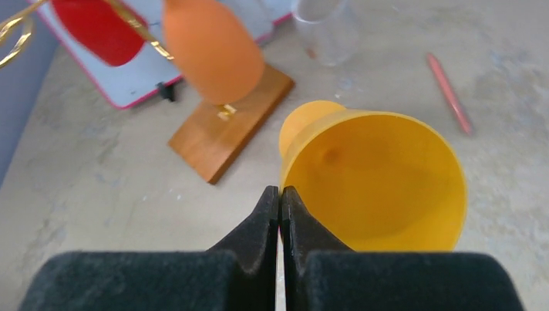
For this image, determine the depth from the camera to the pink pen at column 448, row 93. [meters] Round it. 0.45 m or so.
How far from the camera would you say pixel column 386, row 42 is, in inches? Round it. 20 in or so.
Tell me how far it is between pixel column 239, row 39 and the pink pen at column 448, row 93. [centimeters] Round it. Approximately 30 cm.
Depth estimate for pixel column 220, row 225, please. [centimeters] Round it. I'd say 52 cm.
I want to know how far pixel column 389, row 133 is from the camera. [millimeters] Roughly 168 mm from the viewpoint.
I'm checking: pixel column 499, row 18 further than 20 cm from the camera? yes
